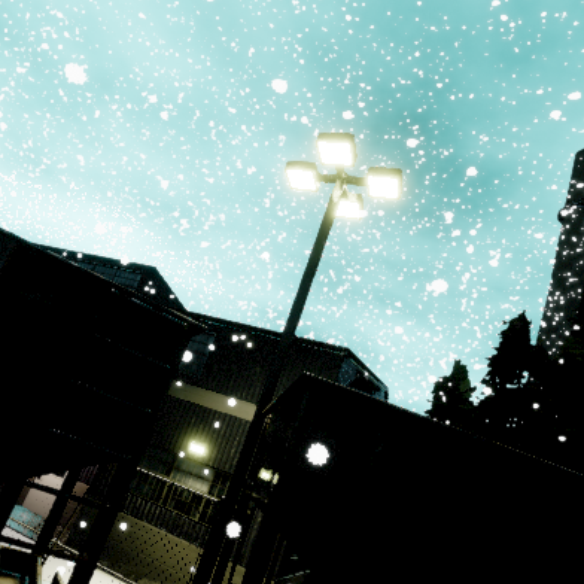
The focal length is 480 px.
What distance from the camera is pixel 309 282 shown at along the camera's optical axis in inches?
369

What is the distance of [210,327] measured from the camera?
14784 mm

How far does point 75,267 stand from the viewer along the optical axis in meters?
3.38

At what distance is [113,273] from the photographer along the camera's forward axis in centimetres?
2079

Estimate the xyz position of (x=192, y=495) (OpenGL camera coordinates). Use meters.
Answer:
(-2.74, -5.61, -12.61)

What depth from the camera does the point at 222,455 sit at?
1281 cm

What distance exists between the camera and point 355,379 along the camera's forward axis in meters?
16.0

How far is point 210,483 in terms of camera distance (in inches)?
498

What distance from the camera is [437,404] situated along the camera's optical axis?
26.7 metres

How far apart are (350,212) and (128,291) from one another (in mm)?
8307

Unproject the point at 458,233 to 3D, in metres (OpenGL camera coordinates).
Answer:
(3.40, 1.19, -10.34)

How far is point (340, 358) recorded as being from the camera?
44.0 feet

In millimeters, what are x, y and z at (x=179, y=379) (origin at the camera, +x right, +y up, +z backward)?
(-3452, -2663, -14169)
